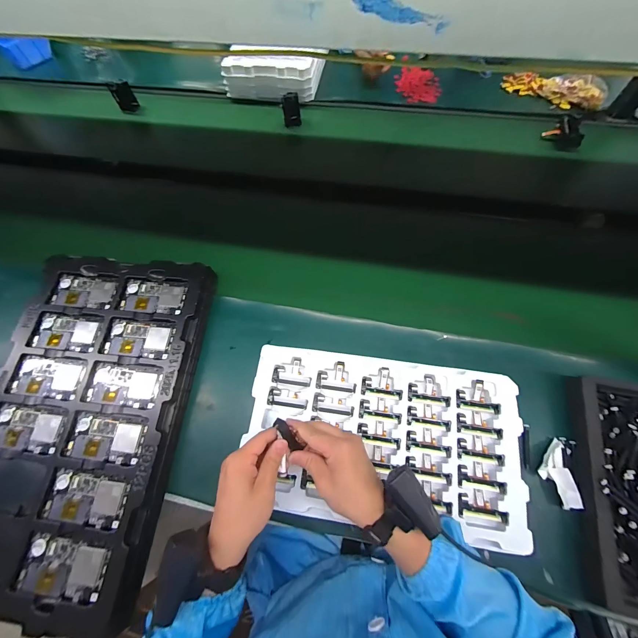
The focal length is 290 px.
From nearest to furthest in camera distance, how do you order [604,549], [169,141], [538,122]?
1. [604,549]
2. [538,122]
3. [169,141]

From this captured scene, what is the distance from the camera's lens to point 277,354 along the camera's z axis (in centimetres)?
51.9

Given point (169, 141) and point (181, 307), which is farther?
point (169, 141)

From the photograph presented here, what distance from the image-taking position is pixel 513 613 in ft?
0.99

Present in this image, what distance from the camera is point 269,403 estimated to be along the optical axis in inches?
19.21

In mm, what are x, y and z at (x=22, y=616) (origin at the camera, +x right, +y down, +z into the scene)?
(-392, 393, 383)

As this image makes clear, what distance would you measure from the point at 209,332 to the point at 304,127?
2.059 ft

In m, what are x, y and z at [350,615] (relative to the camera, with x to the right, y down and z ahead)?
(0.035, 0.330, 0.323)

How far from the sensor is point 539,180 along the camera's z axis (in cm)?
70.8

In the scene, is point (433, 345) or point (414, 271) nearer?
point (433, 345)

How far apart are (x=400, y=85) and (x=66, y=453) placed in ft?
3.77

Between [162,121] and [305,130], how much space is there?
458mm

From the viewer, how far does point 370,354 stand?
1.746 ft

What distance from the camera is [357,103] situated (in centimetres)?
79.1

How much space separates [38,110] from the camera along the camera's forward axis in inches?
36.59

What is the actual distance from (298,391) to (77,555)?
0.38 meters

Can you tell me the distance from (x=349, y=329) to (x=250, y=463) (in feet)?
0.93

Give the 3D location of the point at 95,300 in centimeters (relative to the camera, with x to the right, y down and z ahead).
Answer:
(-42.7, -3.6, 55.3)

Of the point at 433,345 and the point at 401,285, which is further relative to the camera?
the point at 401,285

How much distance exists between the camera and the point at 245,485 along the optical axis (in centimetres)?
32.8

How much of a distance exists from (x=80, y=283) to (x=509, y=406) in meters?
0.81

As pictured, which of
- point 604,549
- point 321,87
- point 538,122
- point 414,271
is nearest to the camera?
point 604,549

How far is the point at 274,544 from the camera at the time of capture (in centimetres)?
54.0
